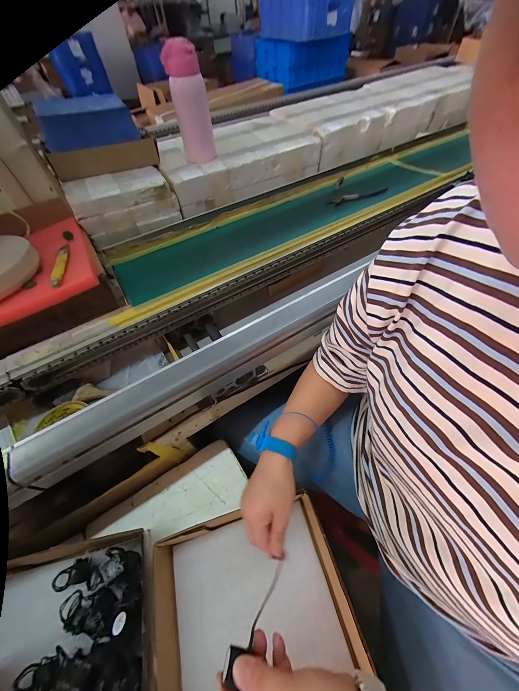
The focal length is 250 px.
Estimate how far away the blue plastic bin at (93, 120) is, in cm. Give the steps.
Opposite edges: (39, 127), (130, 112)
Real size ≈ 21.7 cm
Size in the image = √((130 − 39)² + (127 − 112)²) = 92 px
Distance = focal length × real size ÷ size in the image = 250 × 21.7 ÷ 92 = 59.0 cm
